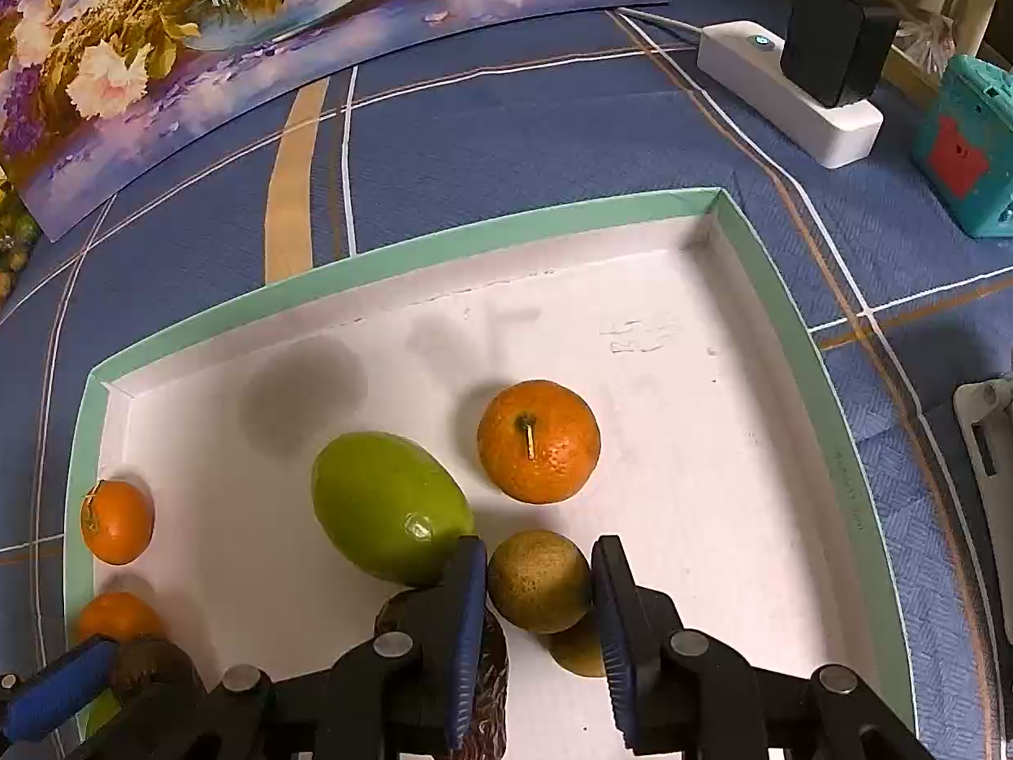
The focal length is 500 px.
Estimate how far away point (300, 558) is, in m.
0.155
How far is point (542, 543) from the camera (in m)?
0.115
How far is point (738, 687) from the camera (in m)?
0.065
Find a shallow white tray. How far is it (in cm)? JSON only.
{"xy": [731, 489], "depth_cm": 15.0}
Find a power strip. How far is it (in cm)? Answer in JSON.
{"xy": [740, 53], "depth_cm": 20.4}
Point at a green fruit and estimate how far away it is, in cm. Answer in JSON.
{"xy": [388, 504], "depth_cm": 12.4}
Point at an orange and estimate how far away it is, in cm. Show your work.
Position in the image: (537, 434)
Edges: (483, 414), (593, 469)
Size in pixels = √((593 − 483)² + (469 − 414)²) = 123 px
Actual size ≈ 3.4 cm
Distance from the camera = focal length × actual size ÷ size in pixels = 500 × 3.4 ÷ 123 = 13.8 cm
